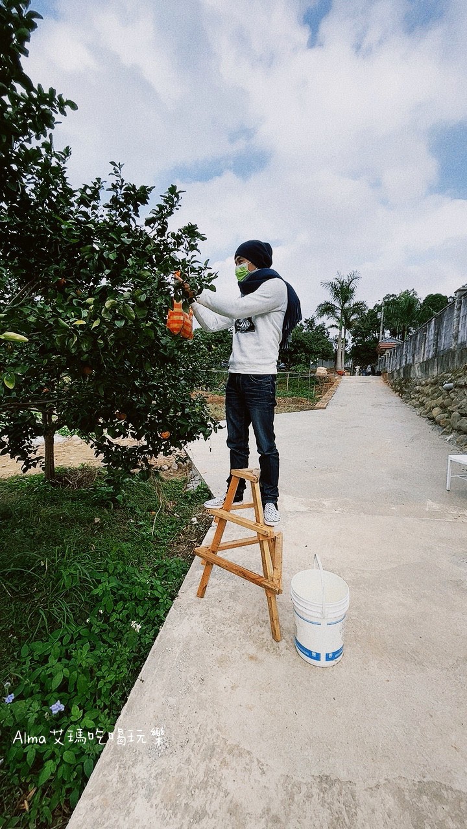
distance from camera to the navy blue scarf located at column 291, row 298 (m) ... 2.6
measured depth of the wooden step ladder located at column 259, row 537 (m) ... 2.0
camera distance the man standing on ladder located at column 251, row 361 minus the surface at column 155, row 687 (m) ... 0.8
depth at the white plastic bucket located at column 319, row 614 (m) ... 1.7
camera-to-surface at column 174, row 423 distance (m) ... 2.2
